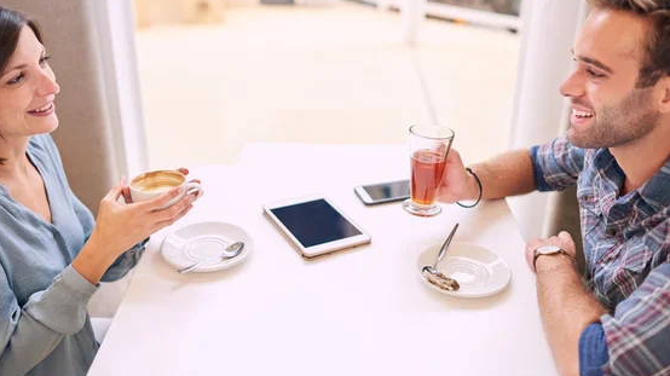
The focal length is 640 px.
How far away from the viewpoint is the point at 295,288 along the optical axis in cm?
111

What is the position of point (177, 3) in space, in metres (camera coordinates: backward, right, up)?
(-5.79, -1.42, 1.67)

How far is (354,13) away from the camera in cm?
639

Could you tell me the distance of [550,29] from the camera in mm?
1833

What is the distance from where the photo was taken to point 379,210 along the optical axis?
4.55 feet

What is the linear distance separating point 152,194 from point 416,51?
4280 millimetres

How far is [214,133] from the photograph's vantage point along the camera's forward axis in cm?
357

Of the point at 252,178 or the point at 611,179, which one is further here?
the point at 252,178

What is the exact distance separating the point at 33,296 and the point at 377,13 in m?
5.69

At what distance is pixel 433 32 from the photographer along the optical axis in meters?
5.68

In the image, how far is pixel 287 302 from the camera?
1.07m

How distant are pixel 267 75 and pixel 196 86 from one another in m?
0.52

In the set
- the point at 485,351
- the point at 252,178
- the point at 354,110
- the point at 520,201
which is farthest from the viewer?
the point at 354,110

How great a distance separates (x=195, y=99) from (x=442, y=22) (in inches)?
114

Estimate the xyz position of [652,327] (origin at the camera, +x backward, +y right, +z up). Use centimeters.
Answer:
(-87, 43, -19)

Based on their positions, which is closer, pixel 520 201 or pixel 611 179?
pixel 611 179

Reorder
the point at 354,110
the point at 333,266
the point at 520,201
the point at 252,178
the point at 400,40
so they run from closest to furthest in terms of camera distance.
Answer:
1. the point at 333,266
2. the point at 252,178
3. the point at 520,201
4. the point at 354,110
5. the point at 400,40

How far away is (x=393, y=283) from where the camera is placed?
1.13m

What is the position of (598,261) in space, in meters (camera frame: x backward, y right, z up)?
(-1.16, 0.48, -0.13)

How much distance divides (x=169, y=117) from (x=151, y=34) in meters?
1.97

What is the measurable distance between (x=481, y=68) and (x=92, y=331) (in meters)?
3.92

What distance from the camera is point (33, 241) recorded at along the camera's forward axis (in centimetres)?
119

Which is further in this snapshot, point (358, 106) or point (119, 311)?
point (358, 106)
